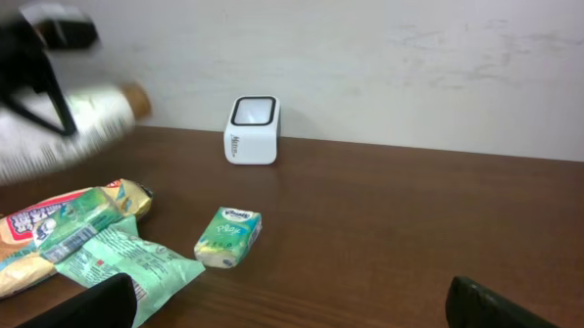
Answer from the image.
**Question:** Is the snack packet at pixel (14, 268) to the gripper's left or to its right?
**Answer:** Left, that's it.

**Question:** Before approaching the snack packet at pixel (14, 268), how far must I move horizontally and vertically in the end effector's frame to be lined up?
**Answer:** It's 26.5 cm to the left and 13.6 cm down.

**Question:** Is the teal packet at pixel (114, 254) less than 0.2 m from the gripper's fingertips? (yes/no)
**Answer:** no

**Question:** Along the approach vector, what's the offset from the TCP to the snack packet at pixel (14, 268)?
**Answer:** Roughly 16.4 cm ahead of the tips.

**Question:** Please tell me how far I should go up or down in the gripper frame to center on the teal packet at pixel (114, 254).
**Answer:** In gripper coordinates, the vertical correction needed to align with the teal packet at pixel (114, 254) is 12.1 cm down.

